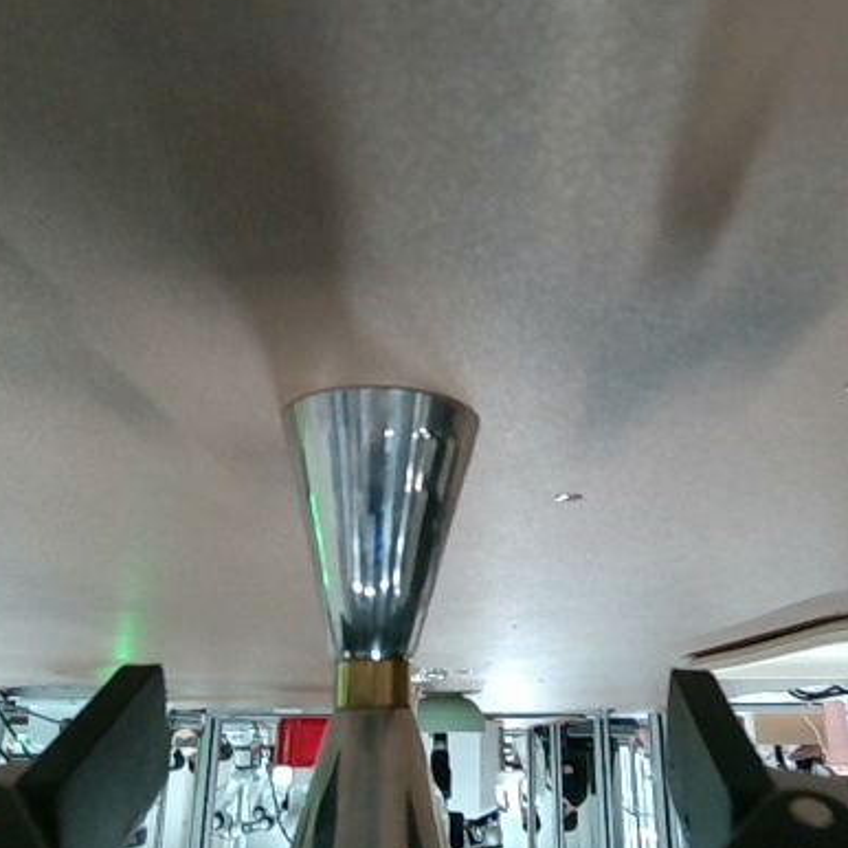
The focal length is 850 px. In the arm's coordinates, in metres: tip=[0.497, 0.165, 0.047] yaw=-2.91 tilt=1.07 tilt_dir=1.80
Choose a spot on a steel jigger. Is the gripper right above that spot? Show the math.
Steel jigger: at (378, 521)
Going straight down, the gripper lands at: (416, 644)
Offset right in the image ≈ -0.006 m
Offset up in the image ≈ 0.018 m
Image right, in the arm's axes = (cos(yaw), sin(yaw)) = (cos(-2.91), sin(-2.91)) = (-0.973, -0.230)
Image up, in the arm's axes = (-sin(yaw), cos(yaw)) = (0.230, -0.973)
Move = offset right · image right + offset up · image up = -0.006 · (-0.973, -0.230) + 0.018 · (0.230, -0.973) = (0.010, -0.016) m
New position = tip + move = (0.497, 0.165) + (0.010, -0.016) = (0.507, 0.149) m
Length of the move = √(0.010² + (-0.016)²) = 0.019 m
Lined up (within 0.02 m)? 0.019 < 0.02, so yes
